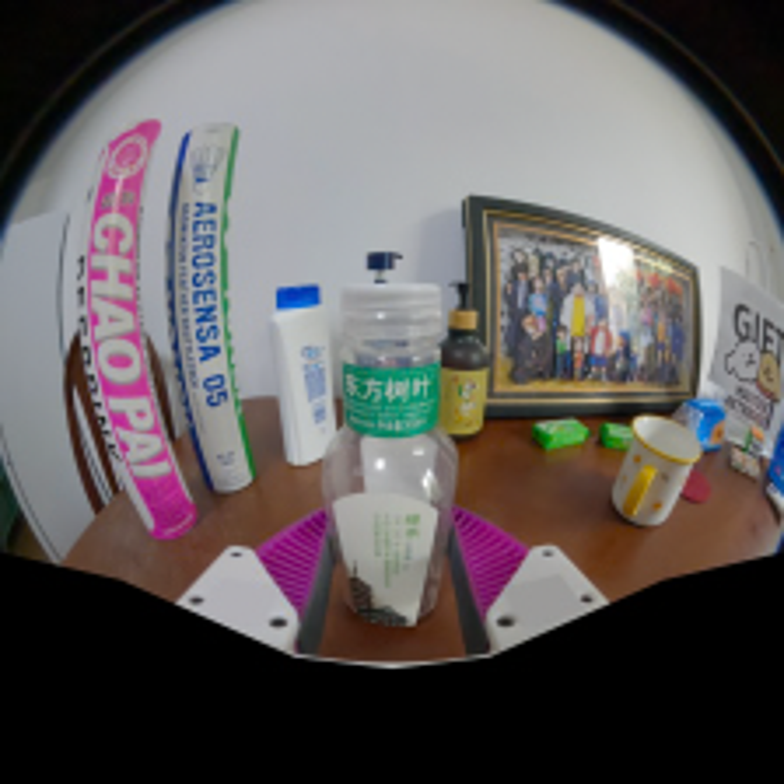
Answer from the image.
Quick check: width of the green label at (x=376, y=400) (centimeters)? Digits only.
3.2
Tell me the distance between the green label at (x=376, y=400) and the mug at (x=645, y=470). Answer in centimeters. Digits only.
24.5
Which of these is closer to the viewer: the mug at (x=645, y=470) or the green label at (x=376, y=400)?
green label
